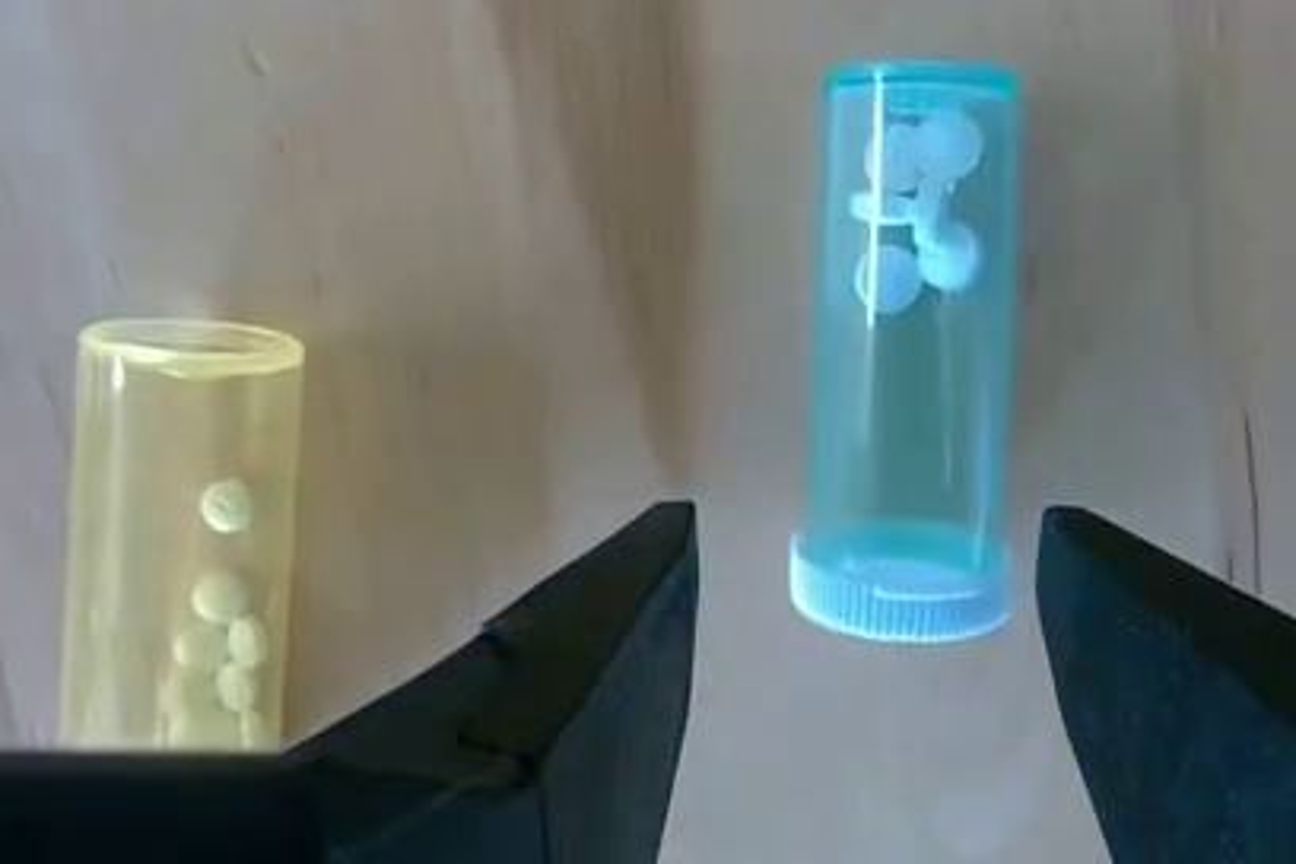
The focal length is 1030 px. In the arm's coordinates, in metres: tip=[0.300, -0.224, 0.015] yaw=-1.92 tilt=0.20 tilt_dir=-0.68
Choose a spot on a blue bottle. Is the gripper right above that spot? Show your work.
Blue bottle: pixel (913, 392)
Where the gripper would land: (889, 556)
Offset right in the picture ≈ 0.002 m
Offset up in the picture ≈ 0.017 m
Picture right, in the arm's axes = (cos(yaw), sin(yaw)) = (cos(-1.92), sin(-1.92)) = (-0.342, -0.940)
Picture up, in the arm's axes = (-sin(yaw), cos(yaw)) = (0.940, -0.342)
Move = offset right × picture right + offset up × picture up = 0.002 × (-0.342, -0.940) + 0.017 × (0.940, -0.342) = (0.015, -0.008) m
New position = tip + move = (0.300, -0.224) + (0.015, -0.008) = (0.315, -0.232) m
Length of the move = √(0.015² + (-0.008)²) = 0.017 m
Lined up (within 0.02 m)? 0.017 < 0.02, so yes
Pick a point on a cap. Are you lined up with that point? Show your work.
Cap: pixel (903, 592)
Where the gripper would land: (889, 556)
Offset right in the picture ≈ 0.001 m
Offset up in the picture ≈ -0.004 m
Picture right, in the arm's axes = (cos(yaw), sin(yaw)) = (cos(-1.92), sin(-1.92)) = (-0.342, -0.940)
Picture up, in the arm's axes = (-sin(yaw), cos(yaw)) = (0.940, -0.342)
Move = offset right × picture right + offset up × picture up = 0.001 × (-0.342, -0.940) + (-0.004) × (0.940, -0.342) = (-0.004, 0.000) m
New position = tip + move = (0.300, -0.224) + (-0.004, 0.000) = (0.296, -0.224) m
Length of the move = √((-0.004)² + 0.000²) = 0.004 m
Lined up (within 0.02 m)? 0.004 < 0.02, so yes
